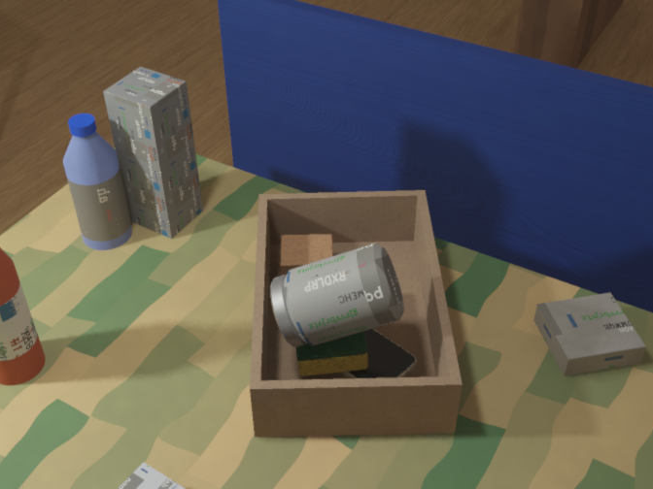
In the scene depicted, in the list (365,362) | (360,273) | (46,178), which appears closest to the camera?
(360,273)

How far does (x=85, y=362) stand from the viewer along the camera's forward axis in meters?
0.926

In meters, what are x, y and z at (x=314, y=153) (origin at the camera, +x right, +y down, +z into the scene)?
(-0.021, -0.155, 1.453)

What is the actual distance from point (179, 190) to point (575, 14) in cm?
173.0

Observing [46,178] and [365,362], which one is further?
[46,178]

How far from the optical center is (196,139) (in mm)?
2368

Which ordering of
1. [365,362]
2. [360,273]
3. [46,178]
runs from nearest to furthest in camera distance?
[360,273], [365,362], [46,178]

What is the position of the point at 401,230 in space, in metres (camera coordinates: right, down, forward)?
(0.093, -0.017, 1.059)

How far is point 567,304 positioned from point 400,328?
0.185m

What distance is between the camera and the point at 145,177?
1.032m

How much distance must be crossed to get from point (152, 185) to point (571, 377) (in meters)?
0.533

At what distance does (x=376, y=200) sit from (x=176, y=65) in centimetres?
181.2

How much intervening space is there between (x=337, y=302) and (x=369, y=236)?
0.252 meters

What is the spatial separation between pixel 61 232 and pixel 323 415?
18.31 inches

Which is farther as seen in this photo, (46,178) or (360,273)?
(46,178)

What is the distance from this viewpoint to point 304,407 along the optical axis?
0.822m

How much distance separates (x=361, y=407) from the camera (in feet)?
2.702

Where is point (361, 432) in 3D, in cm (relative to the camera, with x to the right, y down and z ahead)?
(3.5, 18.7, 85.0)

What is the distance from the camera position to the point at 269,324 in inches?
37.93

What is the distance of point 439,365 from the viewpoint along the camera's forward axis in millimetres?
876

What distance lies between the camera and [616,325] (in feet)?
3.039

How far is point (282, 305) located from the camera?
0.840m
